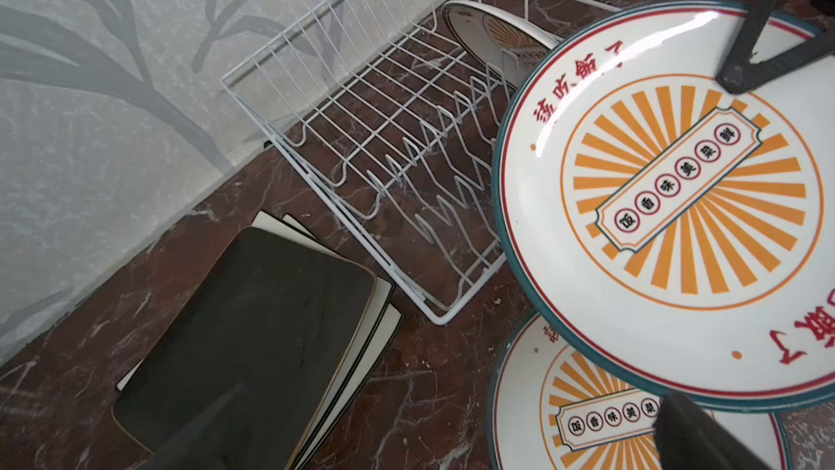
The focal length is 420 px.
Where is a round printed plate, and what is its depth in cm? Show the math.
Location: (729, 235)
Edges: (652, 392), (774, 80)
Size in pixels = √((774 − 652)² + (392 − 80)²) = 335 px
True size ≈ 17.0 cm
Distance = focal length × true size / size in pixels = 420 × 17.0 / 335 = 21.3 cm
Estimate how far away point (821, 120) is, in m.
0.21
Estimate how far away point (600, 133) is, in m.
0.25
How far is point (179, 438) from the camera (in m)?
0.08
